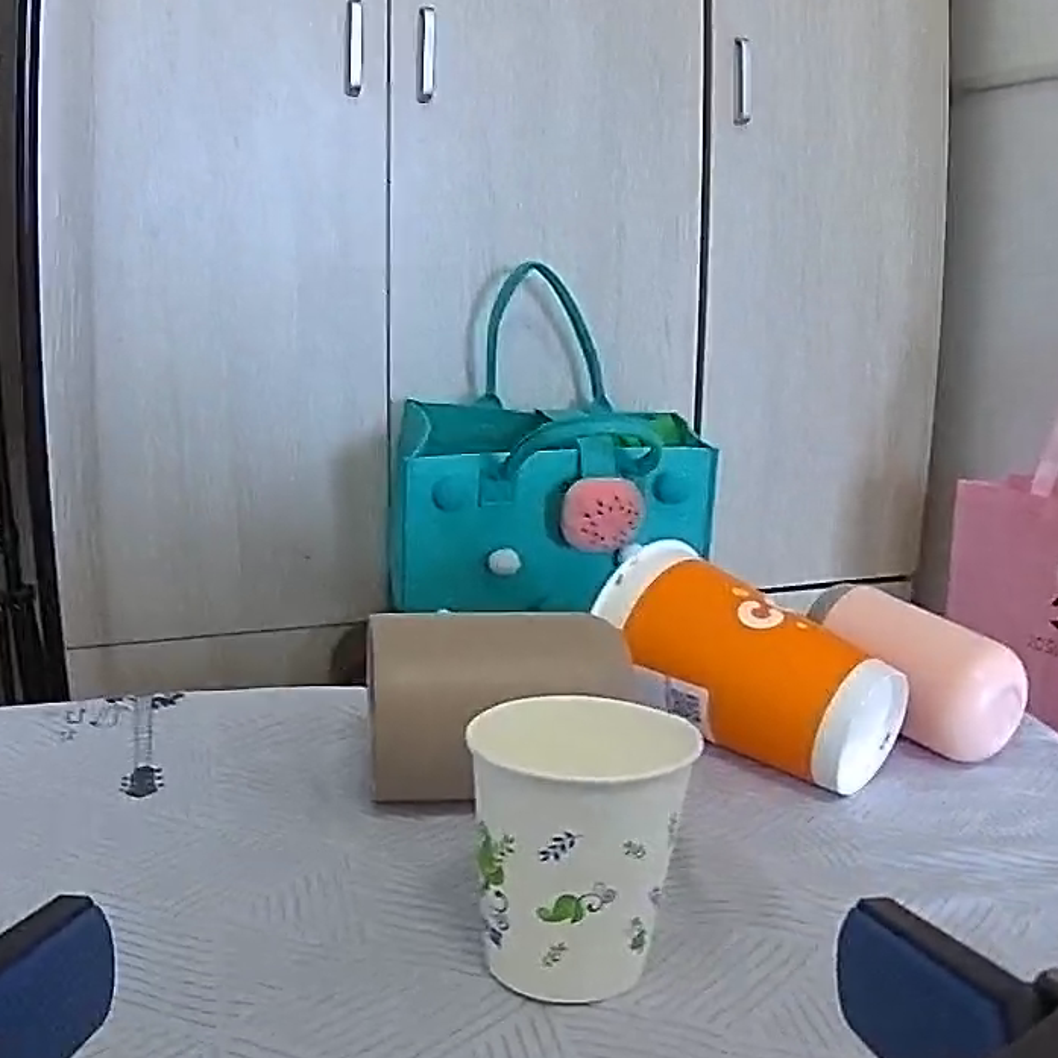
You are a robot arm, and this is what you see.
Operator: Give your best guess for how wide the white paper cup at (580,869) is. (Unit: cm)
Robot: 5.7 cm
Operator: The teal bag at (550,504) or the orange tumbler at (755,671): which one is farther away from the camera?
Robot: The teal bag
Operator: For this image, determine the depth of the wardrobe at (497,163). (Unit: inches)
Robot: 41.8 in
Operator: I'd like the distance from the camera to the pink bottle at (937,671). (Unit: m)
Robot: 0.487 m
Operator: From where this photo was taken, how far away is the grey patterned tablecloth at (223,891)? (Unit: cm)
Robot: 38.7 cm
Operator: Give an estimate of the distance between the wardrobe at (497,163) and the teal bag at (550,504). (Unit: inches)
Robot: 14.6 in
